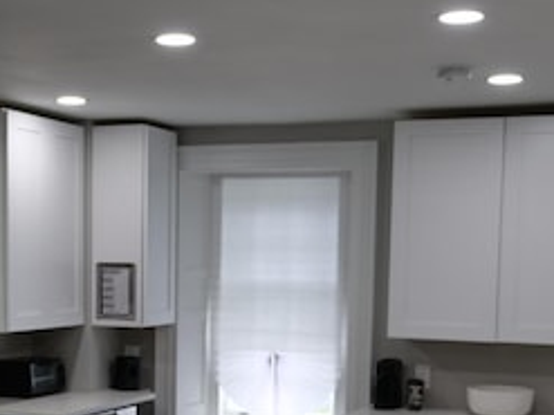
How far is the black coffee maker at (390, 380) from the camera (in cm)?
535.2
